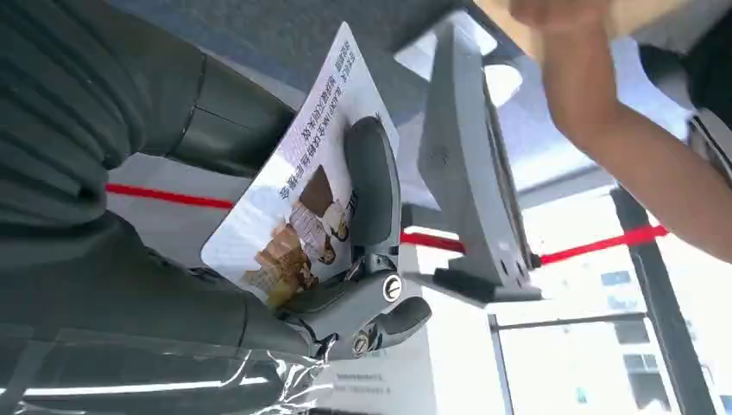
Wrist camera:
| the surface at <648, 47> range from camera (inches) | 28.3 |
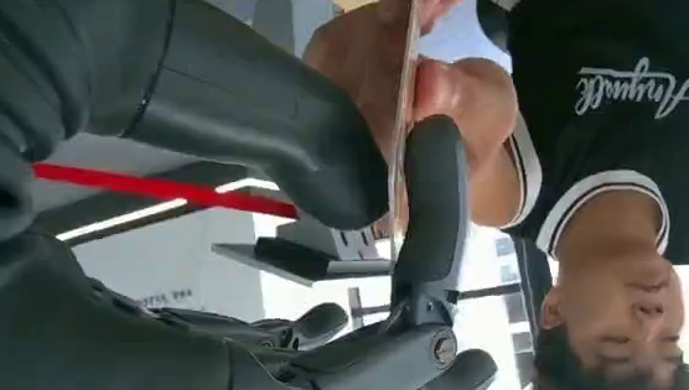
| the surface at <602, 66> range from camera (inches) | 27.2 |
